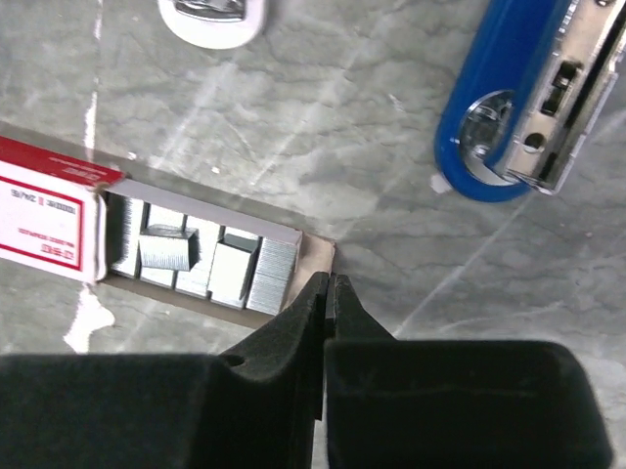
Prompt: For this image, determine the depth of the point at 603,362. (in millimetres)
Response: 158 mm

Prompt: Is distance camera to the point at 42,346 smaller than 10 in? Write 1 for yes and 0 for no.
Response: 1

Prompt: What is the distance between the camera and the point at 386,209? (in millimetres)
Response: 145 mm

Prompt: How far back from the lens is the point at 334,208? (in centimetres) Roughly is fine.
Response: 15 cm

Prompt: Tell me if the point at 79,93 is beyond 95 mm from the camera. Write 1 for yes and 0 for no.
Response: 1

